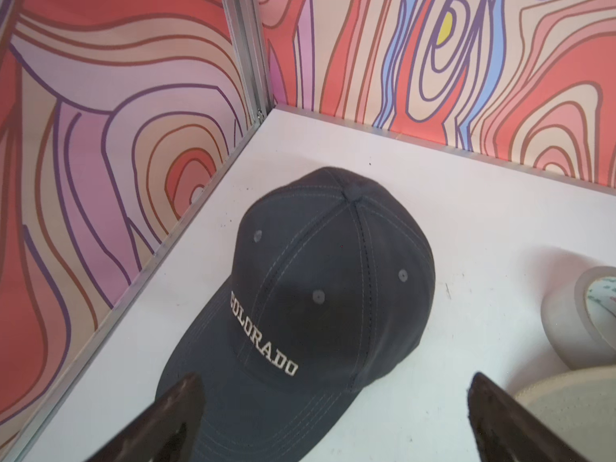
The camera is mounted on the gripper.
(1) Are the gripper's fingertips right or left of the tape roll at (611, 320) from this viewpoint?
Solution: left
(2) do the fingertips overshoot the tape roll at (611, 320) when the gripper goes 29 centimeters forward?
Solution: yes
